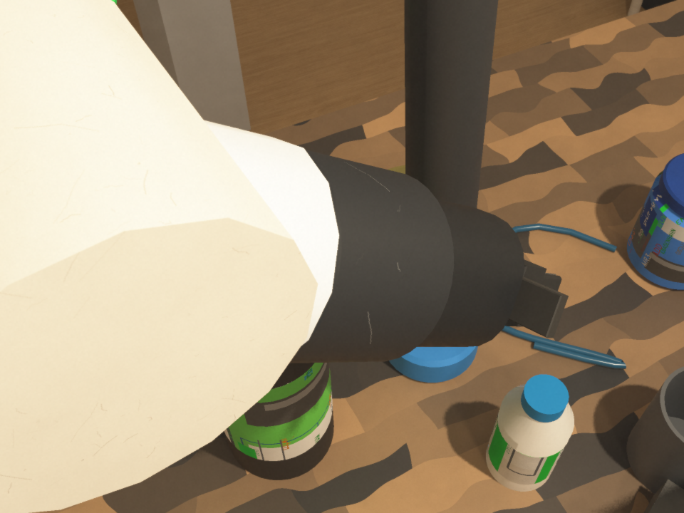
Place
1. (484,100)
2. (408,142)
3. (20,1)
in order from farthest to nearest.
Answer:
(408,142), (484,100), (20,1)

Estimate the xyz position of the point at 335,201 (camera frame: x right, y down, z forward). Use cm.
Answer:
(-0.2, -1.7, 23.7)

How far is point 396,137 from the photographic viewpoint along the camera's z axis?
2.736ft

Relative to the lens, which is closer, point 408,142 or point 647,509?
point 408,142

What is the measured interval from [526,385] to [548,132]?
392 mm

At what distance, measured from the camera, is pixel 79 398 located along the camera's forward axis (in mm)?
174

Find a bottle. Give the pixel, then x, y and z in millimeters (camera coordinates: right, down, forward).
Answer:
(530, 433), at (130, 122, 531)

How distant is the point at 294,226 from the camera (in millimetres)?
219

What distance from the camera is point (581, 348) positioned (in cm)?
66.6

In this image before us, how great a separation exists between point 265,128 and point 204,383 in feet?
5.927

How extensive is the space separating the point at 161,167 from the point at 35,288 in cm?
3.7

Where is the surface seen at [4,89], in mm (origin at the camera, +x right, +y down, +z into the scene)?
(-74, -37, 170)

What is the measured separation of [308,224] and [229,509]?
0.432m

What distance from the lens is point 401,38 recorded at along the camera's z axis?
7.106ft

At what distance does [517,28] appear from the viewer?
218.3 cm

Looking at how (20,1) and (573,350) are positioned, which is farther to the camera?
(573,350)

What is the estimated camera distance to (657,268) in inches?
27.22

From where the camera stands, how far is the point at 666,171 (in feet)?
2.139
